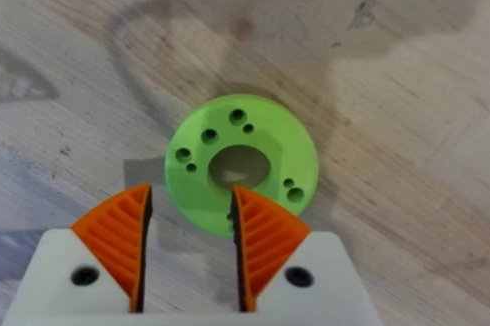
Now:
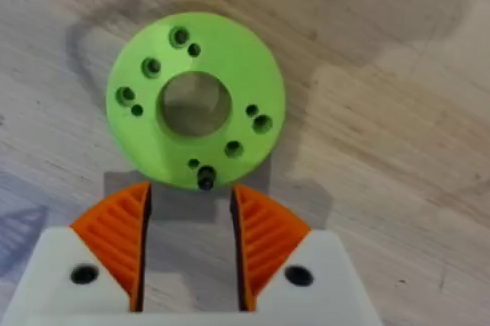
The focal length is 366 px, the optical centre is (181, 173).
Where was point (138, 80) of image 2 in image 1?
[196, 144]
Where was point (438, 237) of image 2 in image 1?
[429, 299]
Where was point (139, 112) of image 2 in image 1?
[193, 169]
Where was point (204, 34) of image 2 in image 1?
[258, 116]
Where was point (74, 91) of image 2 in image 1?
[135, 137]
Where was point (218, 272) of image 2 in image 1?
[233, 301]
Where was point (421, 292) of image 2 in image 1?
out of view
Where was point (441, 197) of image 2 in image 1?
[436, 267]
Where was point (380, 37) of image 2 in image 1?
[405, 132]
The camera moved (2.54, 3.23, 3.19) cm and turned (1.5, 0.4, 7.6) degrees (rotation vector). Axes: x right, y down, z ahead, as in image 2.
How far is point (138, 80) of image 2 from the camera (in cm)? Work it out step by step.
Match in image 1: (196, 144)
Lens distortion: small
Without the rotation = (196, 144) rotated by (-1.5, -0.4, -7.6) degrees = (190, 152)
Shift in y = 152 - 80 = 72 px
Pixels from centre = 152 - 173 = -21 px
Depth = (focal length * move down - pixels from centre * move ahead) / shift = (366 * 3.23 - (-21) * 3.19) / 72 = (1182.18 - (-66.99)) / 72 = 1249.17 / 72 = 17.3 cm
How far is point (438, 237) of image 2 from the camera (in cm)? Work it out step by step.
Match in image 1: (429, 299)
Lens distortion: small
Without the rotation = (429, 299) rotated by (-1.5, -0.4, -7.6) degrees = (442, 275)
Shift in y = 275 - 237 = 38 px
Pixels from centre = 275 - 173 = 102 px
Depth = (focal length * move down - pixels from centre * move ahead) / shift = (366 * 3.23 - 102 * 3.19) / 38 = (1182.18 - 325.38) / 38 = 856.8 / 38 = 22.5 cm
